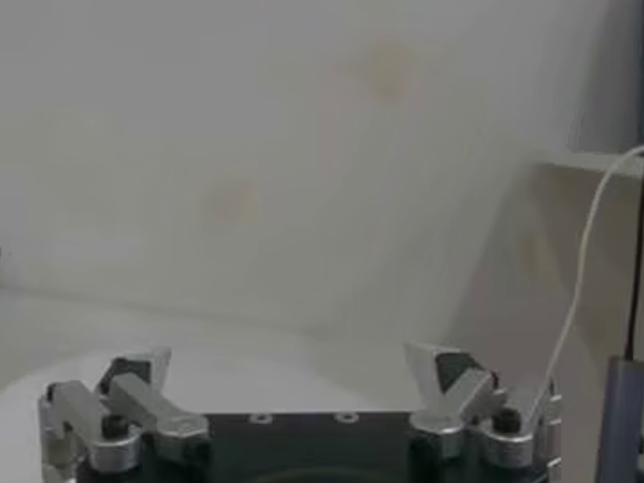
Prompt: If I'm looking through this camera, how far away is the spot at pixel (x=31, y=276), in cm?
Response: 66.0

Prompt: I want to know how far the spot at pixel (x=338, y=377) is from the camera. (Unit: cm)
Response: 60.9

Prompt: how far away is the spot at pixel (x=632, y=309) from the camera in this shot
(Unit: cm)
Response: 52.1

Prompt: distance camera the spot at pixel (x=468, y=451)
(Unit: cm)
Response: 15.8

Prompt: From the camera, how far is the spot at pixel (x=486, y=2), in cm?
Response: 70.8

